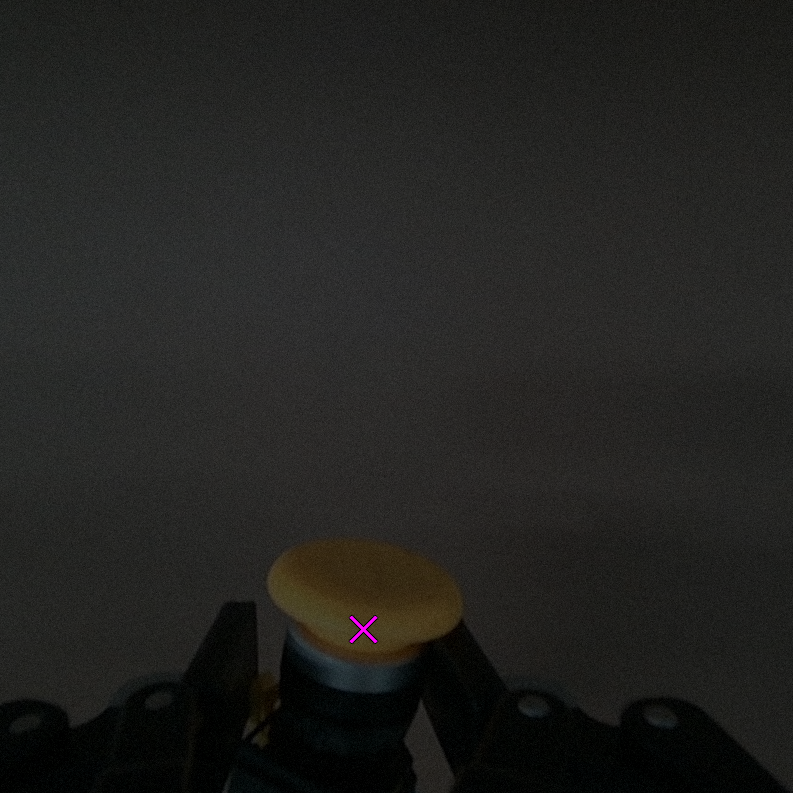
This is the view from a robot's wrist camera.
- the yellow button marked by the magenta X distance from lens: 12.5 cm
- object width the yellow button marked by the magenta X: 3.6 cm
